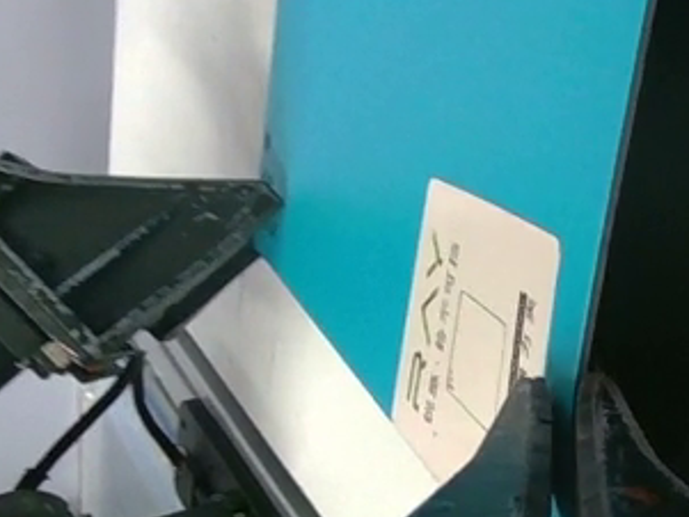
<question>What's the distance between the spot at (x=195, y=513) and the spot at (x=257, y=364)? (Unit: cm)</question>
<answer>8.2 cm</answer>
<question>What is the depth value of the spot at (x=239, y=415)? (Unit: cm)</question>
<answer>53.1 cm</answer>
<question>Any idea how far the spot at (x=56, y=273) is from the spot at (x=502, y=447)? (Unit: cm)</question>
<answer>27.7 cm</answer>
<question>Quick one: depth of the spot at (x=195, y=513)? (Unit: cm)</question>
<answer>51.7 cm</answer>
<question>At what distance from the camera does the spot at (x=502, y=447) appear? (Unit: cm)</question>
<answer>10.7 cm</answer>
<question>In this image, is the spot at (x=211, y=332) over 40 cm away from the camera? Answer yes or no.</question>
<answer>yes</answer>
